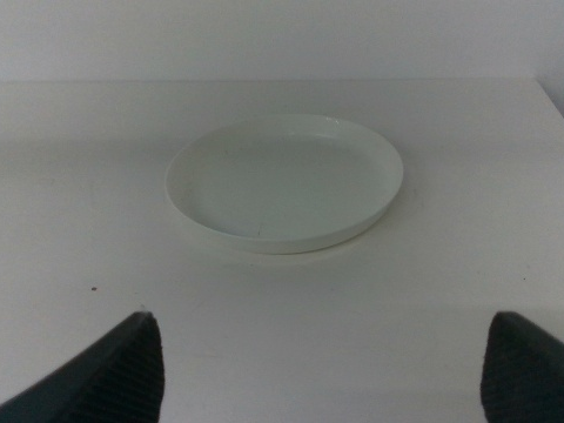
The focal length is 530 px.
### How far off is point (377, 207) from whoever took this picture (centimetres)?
37.5

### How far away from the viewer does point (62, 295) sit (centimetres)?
33.6

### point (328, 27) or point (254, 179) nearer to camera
point (254, 179)

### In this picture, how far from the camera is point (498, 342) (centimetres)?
10.9

